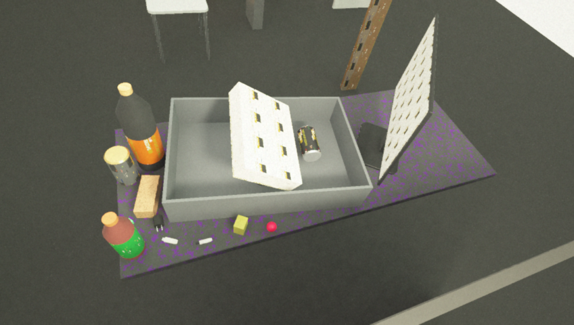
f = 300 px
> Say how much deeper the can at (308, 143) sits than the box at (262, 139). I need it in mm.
194 millimetres
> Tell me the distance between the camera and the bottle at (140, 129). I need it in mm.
809 millimetres
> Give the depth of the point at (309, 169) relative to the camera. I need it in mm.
1051 millimetres
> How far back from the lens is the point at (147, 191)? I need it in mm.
875 millimetres
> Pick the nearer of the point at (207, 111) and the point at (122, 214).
The point at (122, 214)
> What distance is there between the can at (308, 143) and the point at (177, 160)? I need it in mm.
451 millimetres
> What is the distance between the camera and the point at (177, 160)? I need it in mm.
997 millimetres
